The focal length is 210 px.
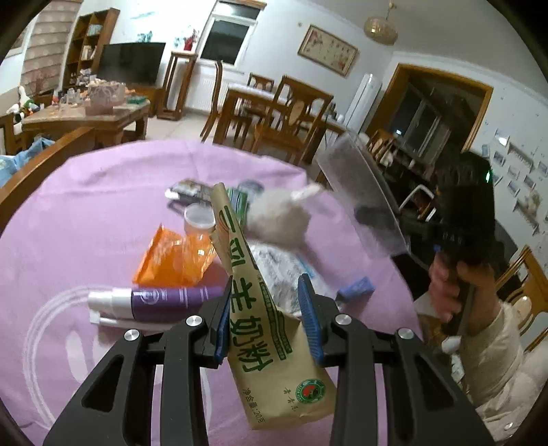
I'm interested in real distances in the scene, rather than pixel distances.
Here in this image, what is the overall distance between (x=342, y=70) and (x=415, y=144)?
2437mm

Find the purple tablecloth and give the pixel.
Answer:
(85,213)

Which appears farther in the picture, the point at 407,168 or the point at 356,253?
the point at 407,168

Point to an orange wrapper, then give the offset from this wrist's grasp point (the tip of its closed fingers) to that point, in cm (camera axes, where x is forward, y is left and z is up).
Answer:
[174,257], offset (3.7, 8.1, 1.1)

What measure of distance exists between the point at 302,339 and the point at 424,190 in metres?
3.332

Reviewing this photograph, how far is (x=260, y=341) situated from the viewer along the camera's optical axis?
81 millimetres

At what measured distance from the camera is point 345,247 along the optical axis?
0.279 m

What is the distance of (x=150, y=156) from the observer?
267 millimetres

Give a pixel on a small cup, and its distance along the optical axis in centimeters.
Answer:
(200, 219), 20.4 centimeters

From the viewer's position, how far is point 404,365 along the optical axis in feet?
0.154

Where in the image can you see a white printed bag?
[280,268]

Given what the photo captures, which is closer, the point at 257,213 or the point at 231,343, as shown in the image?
the point at 231,343

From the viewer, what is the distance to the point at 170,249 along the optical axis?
6.74 inches

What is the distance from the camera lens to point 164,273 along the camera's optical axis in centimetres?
15.6

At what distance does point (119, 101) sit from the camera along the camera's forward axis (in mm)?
1274

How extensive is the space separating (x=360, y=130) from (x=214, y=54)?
9.346ft

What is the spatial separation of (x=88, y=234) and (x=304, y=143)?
70.66 inches

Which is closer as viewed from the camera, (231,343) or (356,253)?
(231,343)

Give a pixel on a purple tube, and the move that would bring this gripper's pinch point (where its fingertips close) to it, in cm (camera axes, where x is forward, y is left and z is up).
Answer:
[153, 302], offset (-1.0, 7.7, -1.3)

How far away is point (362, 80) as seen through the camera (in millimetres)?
2745

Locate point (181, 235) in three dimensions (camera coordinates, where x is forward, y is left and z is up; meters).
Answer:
(0.192, 0.085, -0.005)

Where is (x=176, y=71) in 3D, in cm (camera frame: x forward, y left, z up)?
(234.4, 142.5, 241.1)
